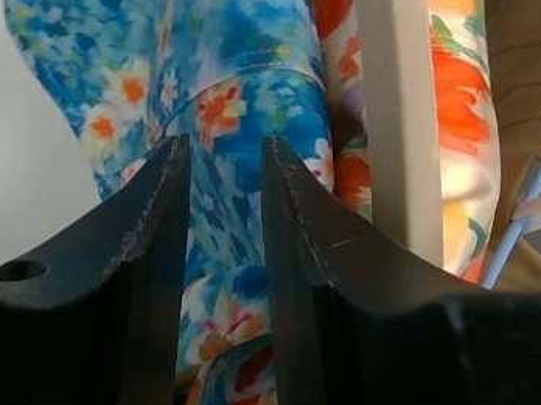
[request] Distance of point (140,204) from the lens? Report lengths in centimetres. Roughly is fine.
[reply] 11
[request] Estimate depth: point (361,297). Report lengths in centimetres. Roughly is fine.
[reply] 7
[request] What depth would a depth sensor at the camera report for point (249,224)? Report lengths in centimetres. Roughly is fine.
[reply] 17
